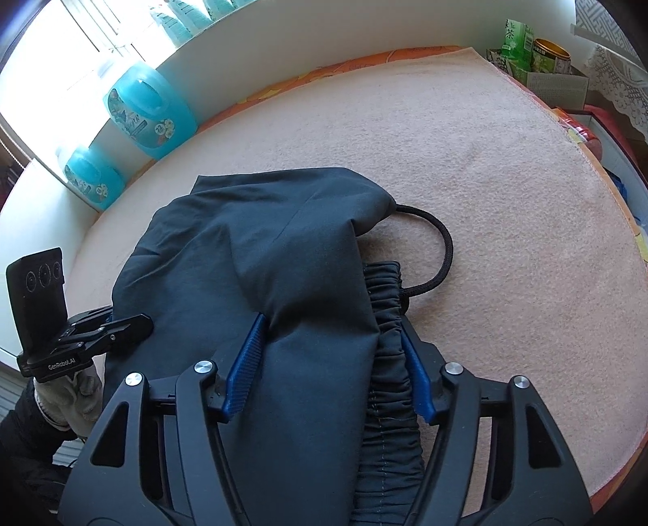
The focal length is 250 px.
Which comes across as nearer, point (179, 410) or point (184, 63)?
point (179, 410)

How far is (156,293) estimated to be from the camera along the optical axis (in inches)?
6.58

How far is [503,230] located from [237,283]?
16.7 centimetres

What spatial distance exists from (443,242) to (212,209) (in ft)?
0.574

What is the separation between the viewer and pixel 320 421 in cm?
8.3

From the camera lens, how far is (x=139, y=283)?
17.0 centimetres

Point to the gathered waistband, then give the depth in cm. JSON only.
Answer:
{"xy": [389, 364], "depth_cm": 9.2}

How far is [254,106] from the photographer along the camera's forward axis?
0.355 meters

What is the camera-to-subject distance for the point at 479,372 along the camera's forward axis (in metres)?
0.097

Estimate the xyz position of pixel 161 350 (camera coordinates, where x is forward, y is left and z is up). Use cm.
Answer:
(14.2, 11.8, -6.9)

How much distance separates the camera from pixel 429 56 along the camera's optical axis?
10.69 inches

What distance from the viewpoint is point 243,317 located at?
132mm

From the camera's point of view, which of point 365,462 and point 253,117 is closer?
point 365,462

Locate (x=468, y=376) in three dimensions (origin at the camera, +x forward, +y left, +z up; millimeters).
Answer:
(67, -48, -41)

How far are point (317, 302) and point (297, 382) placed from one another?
37 mm

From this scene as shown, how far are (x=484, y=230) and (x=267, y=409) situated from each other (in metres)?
0.154

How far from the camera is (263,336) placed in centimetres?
11.3

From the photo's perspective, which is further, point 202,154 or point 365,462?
point 202,154
